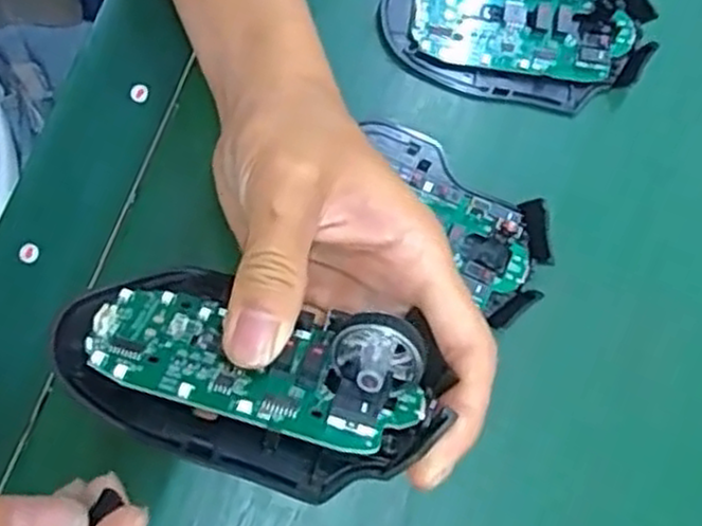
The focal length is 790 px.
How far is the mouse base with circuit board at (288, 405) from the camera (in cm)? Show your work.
Edges: (52, 339), (447, 429)
Real size ≈ 11.8 cm
Apparent size = √((447 - 52)² + (429 - 339)²) = 405 px
Distance from the camera = focal length · real size / apparent size = 790 · 11.8 / 405 = 23.0 cm
